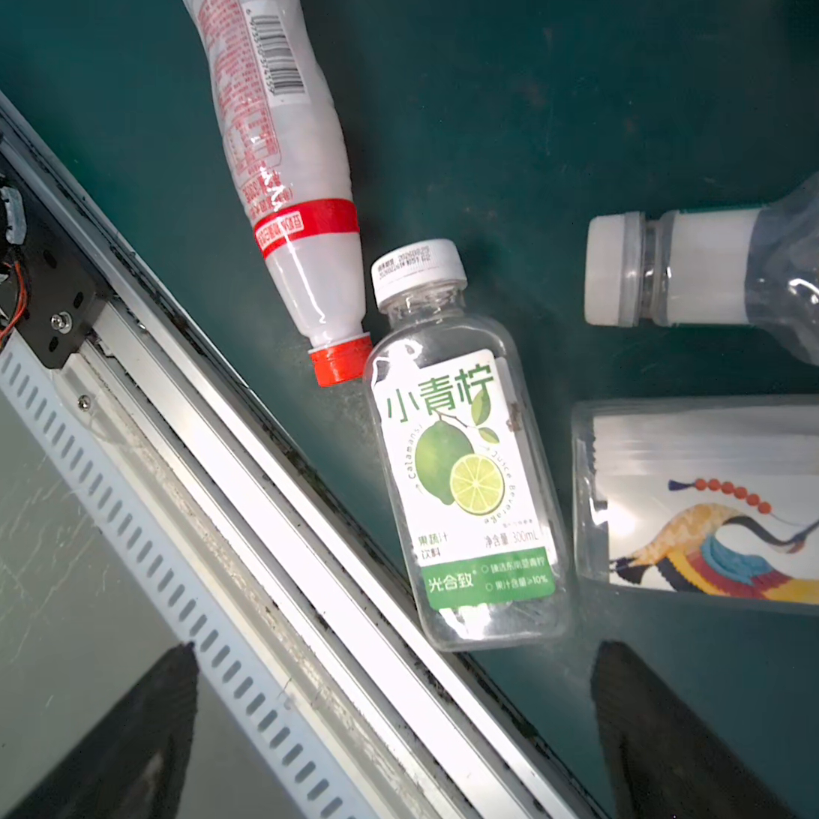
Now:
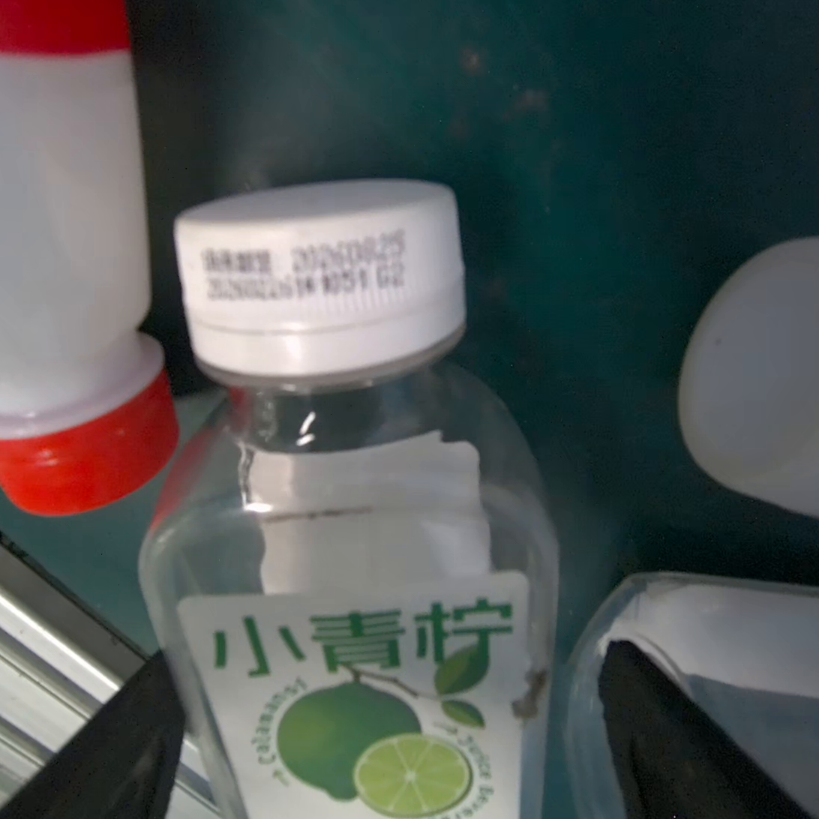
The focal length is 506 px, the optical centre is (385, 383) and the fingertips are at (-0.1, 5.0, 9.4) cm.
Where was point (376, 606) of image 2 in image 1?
[439, 375]
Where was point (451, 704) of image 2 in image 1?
[482, 430]
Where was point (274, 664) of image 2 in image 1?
[408, 414]
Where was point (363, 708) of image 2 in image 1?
[446, 437]
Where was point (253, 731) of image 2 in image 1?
[404, 458]
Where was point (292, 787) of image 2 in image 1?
[425, 495]
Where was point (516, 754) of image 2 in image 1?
[518, 458]
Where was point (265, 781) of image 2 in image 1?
[412, 492]
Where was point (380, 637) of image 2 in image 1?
[444, 390]
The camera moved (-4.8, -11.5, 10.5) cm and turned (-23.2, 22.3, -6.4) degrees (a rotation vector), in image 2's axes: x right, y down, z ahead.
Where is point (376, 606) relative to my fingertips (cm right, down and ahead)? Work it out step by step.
Same point in image 1: (439, 375)
Lens distortion: small
Corrected for the turn = (439, 375) rotated by (23.2, -22.3, 6.4) degrees = (244, 145)
Shift in y = 145 - 606 = -461 px
Pixels from centre = 145 - 383 = -238 px
Depth = (focal length × move down - pixels from centre × move ahead) / shift = (506 × (-11.5) - (-238) × 10.5) / (-461) = (-5819 - (-2499)) / (-461) = -3320 / (-461) = 7.2 cm
Right of the camera ≈ -0.1 cm
Down from the camera ≈ 3.0 cm
From the fingertips = (right, down, depth) - fingertips = (-0.1, 3.0, 7.2) - (-0.1, 5.0, 9.4) = (0.0, -2.0, -2.2) cm
Between the fingers? no
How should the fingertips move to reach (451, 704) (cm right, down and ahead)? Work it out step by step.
Same point in image 1: (482, 430)
Lens distortion: small
Corrected for the turn = (482, 430) rotated by (23.2, -22.3, 6.4) degrees = (286, 217)
Shift in y = 217 - 704 = -487 px
Pixels from centre = 217 - 383 = -166 px
Depth = (focal length × move down - pixels from centre × move ahead) / shift = (506 × (-11.5) - (-166) × 10.5) / (-487) = (-5819 - (-1743)) / (-487) = -4076 / (-487) = 8.4 cm
Right of the camera ≈ 1.1 cm
Down from the camera ≈ 5.0 cm
From the fingertips = (right, down, depth) - fingertips = (1.1, 5.0, 8.4) - (-0.1, 5.0, 9.4) = (1.2, 0.0, -1.0) cm
Between the fingers? yes
